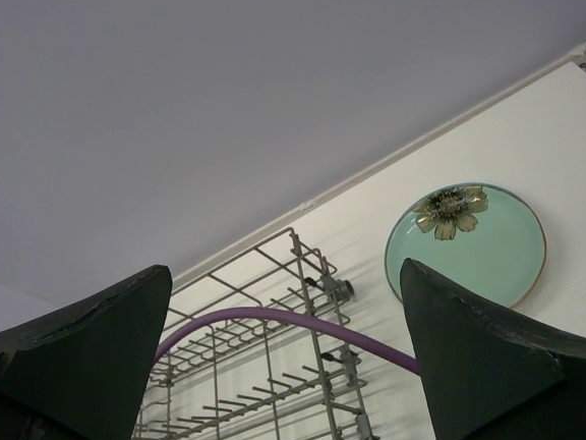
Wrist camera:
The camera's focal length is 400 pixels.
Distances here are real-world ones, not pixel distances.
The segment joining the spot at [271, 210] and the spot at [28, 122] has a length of forty-one centimetres.
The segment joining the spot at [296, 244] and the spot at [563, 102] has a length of forty-four centimetres.
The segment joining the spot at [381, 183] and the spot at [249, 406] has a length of forty-one centimetres.
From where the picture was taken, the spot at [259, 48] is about fifty-four centimetres away.
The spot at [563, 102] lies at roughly fifty-six centimetres from the camera.
